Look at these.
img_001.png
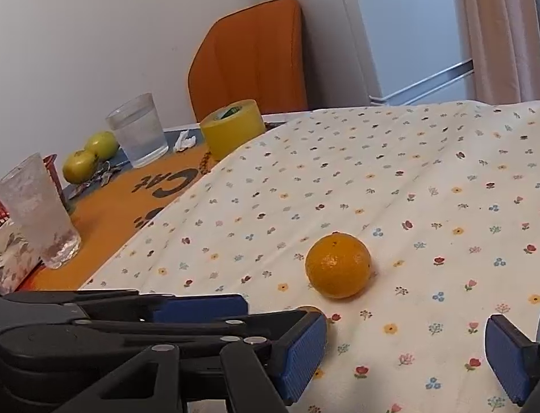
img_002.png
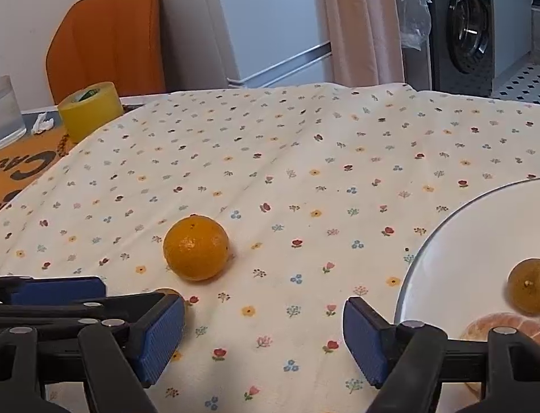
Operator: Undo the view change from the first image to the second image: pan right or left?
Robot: left
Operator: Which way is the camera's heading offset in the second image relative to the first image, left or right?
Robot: right
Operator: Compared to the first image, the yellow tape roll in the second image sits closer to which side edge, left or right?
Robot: left
